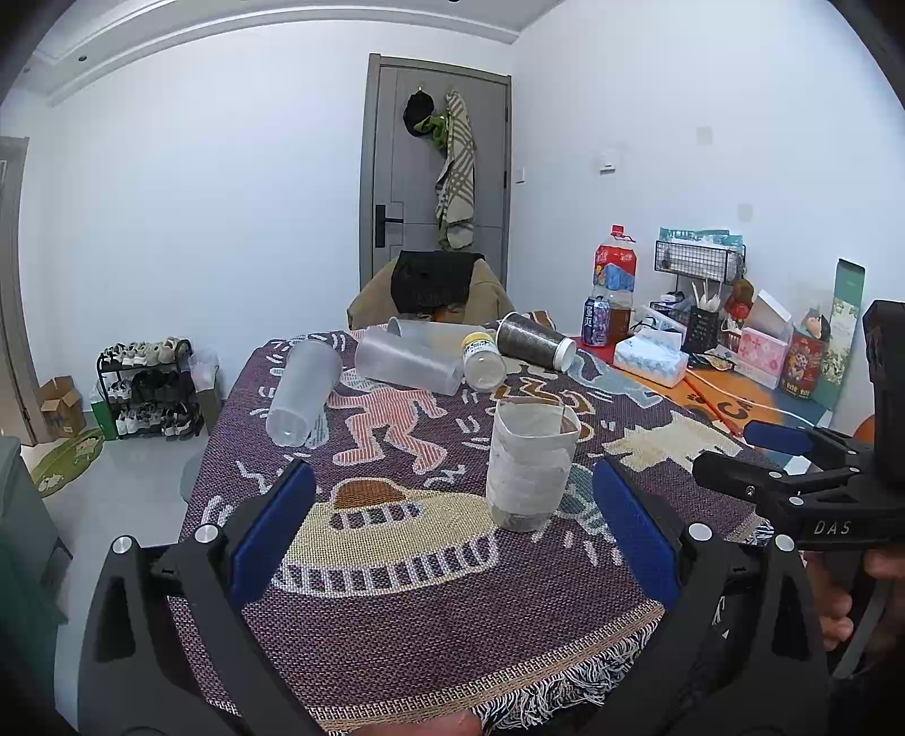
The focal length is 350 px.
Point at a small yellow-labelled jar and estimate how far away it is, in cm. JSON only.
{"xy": [484, 363], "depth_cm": 51.9}
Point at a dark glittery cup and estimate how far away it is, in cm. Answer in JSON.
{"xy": [535, 341], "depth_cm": 61.4}
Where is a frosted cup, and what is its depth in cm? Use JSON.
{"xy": [300, 394], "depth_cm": 39.1}
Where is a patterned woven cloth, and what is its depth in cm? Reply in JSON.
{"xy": [453, 595], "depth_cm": 21.0}
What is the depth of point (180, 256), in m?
1.405
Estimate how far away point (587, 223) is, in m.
1.382
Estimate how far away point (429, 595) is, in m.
0.209
